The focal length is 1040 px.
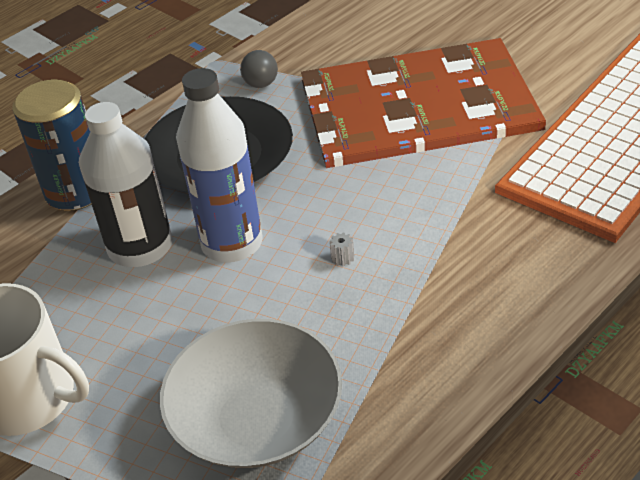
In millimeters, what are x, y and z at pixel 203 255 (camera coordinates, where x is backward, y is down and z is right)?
(-1000, 15, -112)

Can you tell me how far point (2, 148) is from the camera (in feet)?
7.629

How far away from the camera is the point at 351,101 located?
1.136 metres

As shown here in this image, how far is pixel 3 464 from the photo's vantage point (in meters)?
1.710

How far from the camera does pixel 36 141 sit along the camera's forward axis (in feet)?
3.272

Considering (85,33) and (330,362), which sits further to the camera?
(85,33)

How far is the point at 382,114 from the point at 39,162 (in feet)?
1.185

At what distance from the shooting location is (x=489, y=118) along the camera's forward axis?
3.592 feet

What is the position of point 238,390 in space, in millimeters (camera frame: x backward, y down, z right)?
(-874, 127, -69)

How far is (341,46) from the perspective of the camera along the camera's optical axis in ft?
4.063

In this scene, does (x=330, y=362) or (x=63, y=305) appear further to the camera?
(x=63, y=305)

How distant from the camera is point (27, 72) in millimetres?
2536

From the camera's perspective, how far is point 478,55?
3.867 ft

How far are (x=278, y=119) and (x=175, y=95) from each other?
15.0cm

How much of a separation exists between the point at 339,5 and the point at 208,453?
68.4 cm

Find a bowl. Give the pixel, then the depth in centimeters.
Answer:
(251,393), 87.1 centimeters

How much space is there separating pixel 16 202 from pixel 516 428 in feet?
3.073

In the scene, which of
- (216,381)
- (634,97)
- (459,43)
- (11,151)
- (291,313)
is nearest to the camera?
(216,381)
